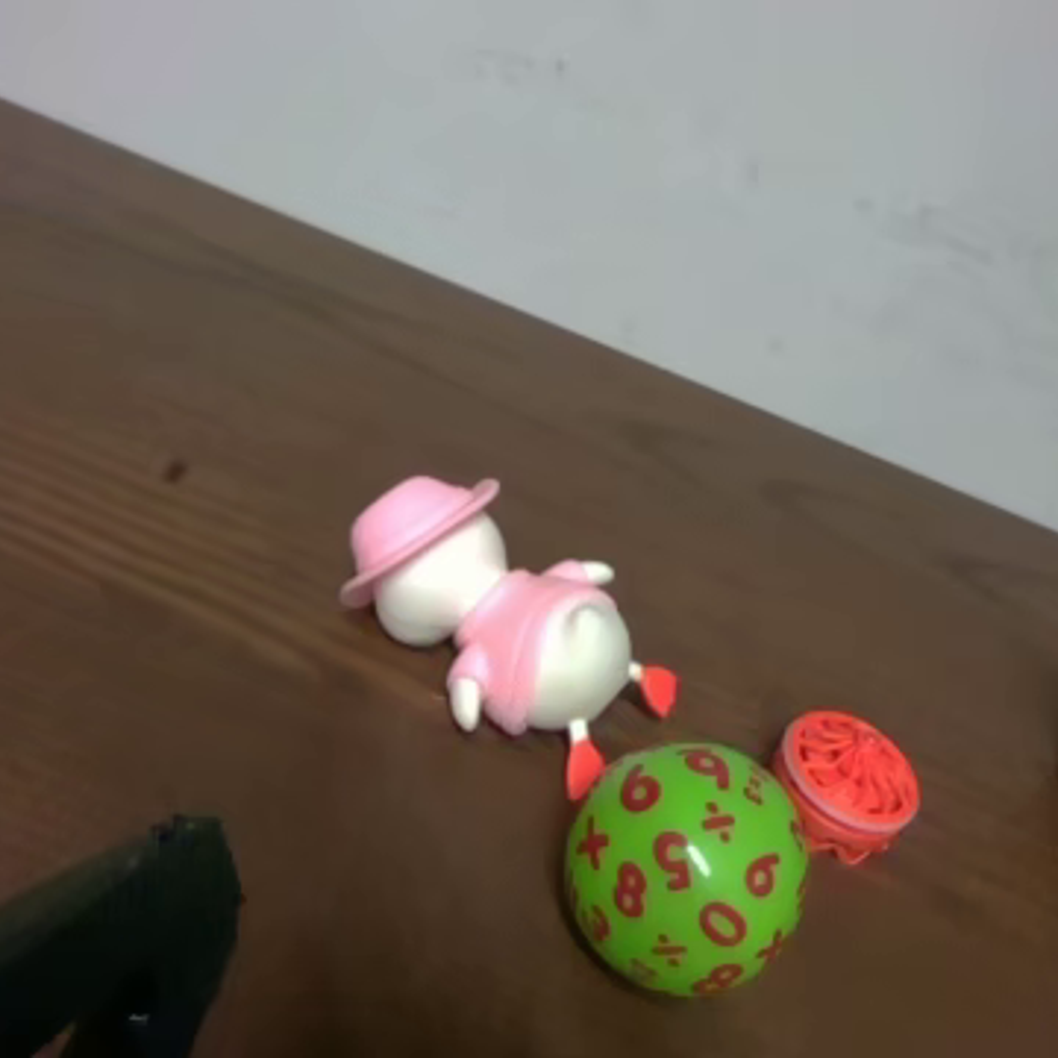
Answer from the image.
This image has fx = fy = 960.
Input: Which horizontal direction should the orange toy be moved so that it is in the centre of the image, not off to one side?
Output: left
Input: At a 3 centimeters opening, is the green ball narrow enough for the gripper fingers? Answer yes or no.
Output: no
